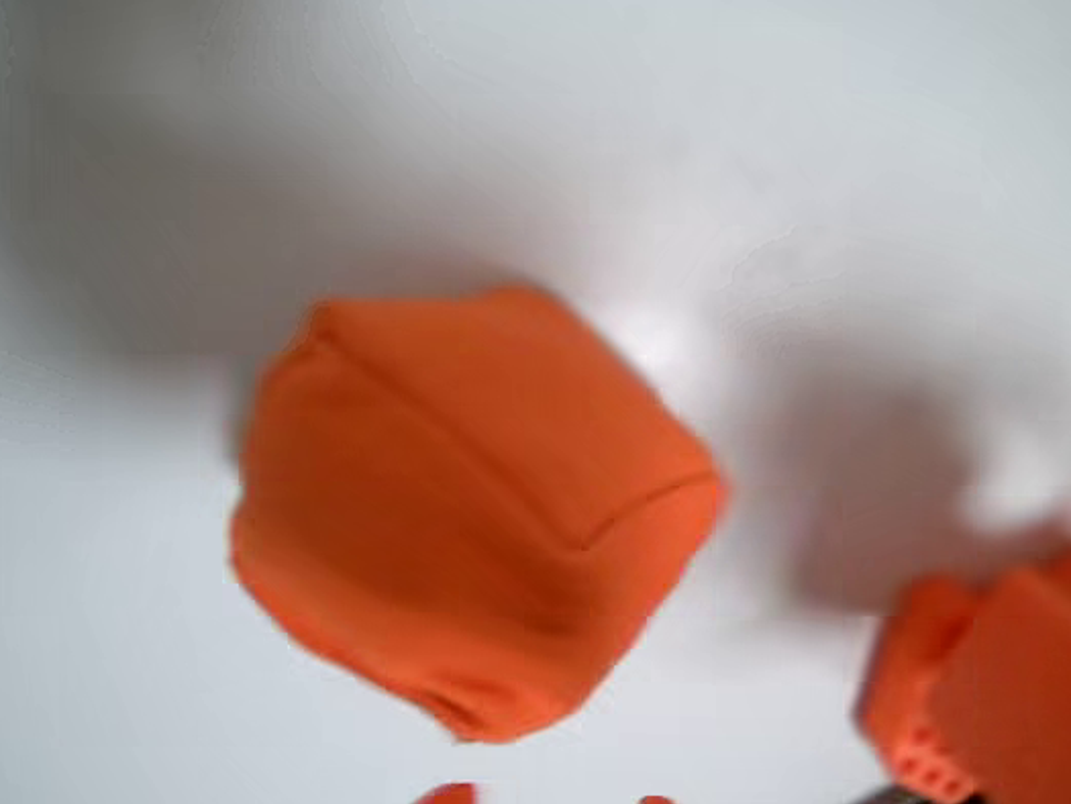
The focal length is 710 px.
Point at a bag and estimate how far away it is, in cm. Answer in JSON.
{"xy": [472, 505], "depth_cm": 9.5}
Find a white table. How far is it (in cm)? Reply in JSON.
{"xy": [113, 782], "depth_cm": 18.6}
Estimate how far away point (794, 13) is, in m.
0.124
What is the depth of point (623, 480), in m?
0.108
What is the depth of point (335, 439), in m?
0.102
